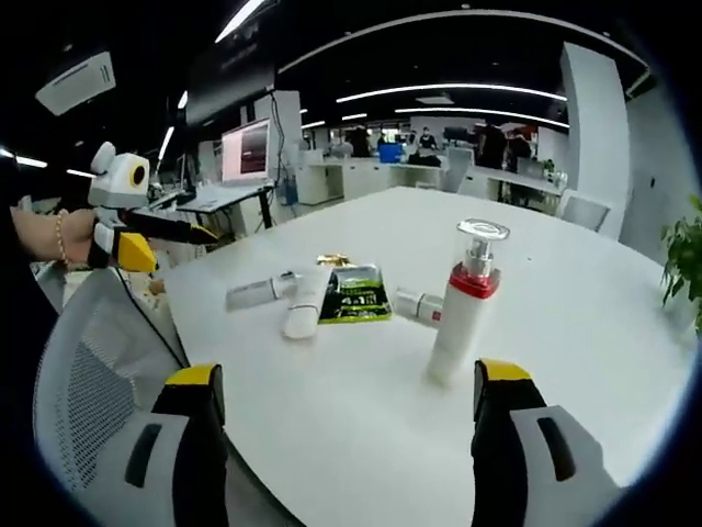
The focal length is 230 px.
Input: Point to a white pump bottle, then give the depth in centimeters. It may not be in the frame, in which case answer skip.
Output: 464,301, 16 cm
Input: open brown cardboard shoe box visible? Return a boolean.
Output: False
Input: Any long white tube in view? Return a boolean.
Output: True
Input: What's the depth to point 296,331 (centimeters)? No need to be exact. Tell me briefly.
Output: The estimated depth of point 296,331 from the camera is 29 cm.
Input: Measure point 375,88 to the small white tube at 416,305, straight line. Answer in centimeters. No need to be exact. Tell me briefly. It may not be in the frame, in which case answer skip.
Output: Going straight from point 375,88 to the small white tube at 416,305 covers 576 cm.
